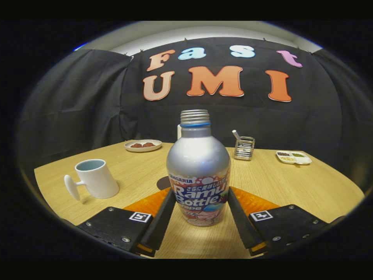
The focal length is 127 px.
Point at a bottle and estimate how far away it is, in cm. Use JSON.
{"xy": [198, 171], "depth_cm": 10.4}
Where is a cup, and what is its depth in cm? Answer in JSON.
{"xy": [96, 179], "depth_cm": 18.8}
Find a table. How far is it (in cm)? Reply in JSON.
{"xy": [295, 182], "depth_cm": 28.0}
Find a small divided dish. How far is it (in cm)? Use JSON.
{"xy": [293, 156], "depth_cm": 48.7}
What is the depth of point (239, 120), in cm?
74.7
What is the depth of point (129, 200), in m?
0.23
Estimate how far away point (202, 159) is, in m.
0.10
